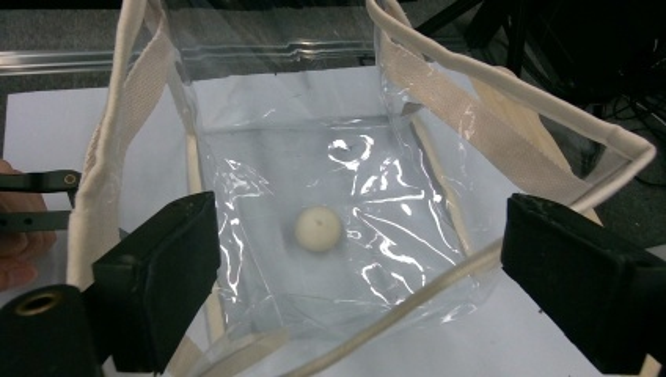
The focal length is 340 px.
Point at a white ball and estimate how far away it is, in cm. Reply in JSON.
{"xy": [318, 222], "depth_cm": 31.3}
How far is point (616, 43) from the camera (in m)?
1.145
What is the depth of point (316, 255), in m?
0.308
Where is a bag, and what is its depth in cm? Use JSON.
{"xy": [398, 145], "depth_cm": 37.2}
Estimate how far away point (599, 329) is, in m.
0.064
